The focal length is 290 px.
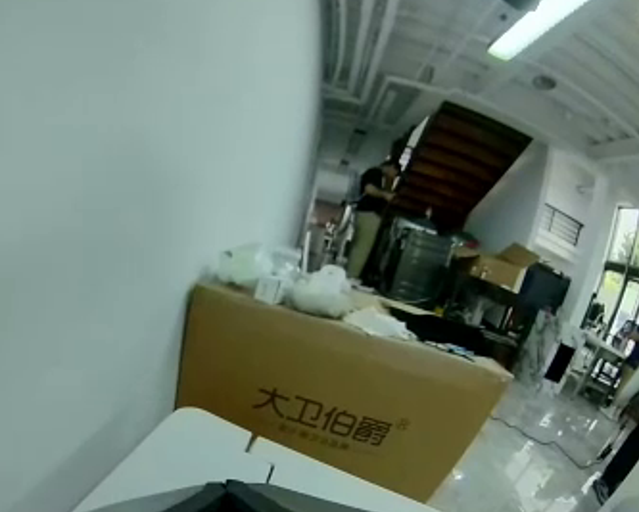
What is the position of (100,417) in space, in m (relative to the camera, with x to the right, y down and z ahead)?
(-0.344, 0.252, 0.328)

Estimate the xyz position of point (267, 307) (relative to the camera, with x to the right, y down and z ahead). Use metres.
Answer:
(-0.110, 0.112, 0.634)

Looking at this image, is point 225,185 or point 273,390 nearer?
point 273,390

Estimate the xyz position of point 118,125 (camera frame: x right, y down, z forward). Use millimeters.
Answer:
(-234, -183, 312)

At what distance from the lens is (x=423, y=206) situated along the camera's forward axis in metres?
4.963

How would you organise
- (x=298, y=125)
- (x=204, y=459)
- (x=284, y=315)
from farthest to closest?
1. (x=298, y=125)
2. (x=284, y=315)
3. (x=204, y=459)

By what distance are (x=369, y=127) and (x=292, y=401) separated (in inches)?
190.04

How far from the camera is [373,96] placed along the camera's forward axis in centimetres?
365.0

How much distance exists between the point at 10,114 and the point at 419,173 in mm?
4896

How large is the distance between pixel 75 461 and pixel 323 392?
0.537 meters

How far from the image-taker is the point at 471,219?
486.9cm

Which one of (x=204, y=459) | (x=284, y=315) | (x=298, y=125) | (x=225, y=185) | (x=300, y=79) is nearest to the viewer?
(x=204, y=459)

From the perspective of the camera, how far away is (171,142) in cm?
45.8

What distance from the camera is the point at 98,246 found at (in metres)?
0.311

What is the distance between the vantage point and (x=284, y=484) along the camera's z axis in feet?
1.093

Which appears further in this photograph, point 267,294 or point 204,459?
point 267,294

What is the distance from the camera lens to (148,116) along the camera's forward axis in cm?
37.7

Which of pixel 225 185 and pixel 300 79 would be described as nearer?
pixel 225 185

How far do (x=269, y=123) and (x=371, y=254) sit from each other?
10.424ft

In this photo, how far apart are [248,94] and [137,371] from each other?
2.662 feet

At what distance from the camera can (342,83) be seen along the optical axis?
3352 millimetres

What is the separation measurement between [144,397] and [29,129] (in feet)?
1.757

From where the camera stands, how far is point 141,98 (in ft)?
1.147
